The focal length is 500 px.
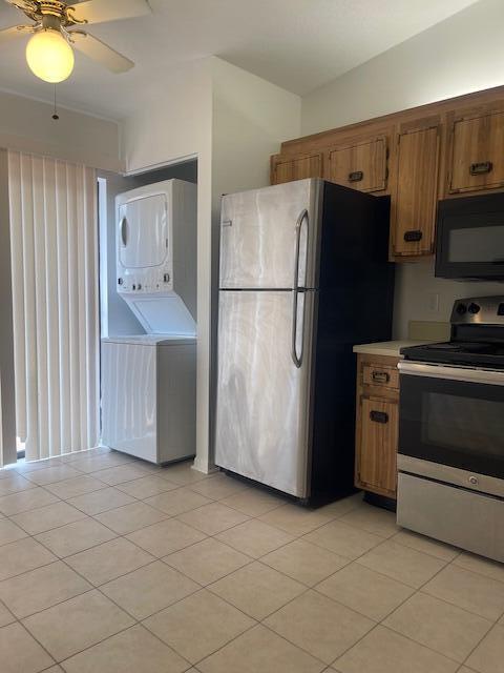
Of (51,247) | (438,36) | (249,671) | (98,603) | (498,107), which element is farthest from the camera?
(51,247)

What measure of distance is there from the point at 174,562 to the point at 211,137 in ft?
7.99

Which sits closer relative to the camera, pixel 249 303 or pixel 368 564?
pixel 368 564

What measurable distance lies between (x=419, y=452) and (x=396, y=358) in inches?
19.3

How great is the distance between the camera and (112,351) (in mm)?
3605

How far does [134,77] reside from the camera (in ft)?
10.7

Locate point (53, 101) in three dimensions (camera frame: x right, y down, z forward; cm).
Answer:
(-137, -162, 343)

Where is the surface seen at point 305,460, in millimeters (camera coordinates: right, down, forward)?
(282, 657, 2643)

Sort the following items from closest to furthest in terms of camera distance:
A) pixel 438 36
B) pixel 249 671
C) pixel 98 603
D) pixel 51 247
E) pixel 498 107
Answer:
pixel 249 671 → pixel 98 603 → pixel 498 107 → pixel 438 36 → pixel 51 247

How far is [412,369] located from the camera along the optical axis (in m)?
2.40

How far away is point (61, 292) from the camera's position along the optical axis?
3.54 m

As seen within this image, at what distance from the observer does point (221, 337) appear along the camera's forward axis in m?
3.05

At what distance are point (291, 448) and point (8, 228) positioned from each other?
2.31 meters

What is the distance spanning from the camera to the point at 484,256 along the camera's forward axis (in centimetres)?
242

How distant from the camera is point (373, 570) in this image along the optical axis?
2098mm

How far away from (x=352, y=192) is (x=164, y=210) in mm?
1315

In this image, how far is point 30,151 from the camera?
326 centimetres

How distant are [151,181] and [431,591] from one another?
3.47m

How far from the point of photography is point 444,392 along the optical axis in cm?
229

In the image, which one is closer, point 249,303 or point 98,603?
point 98,603

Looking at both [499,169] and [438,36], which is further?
[438,36]

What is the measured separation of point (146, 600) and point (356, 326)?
1745 millimetres

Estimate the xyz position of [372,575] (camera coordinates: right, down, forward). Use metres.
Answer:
(0.50, 0.99, 2.05)
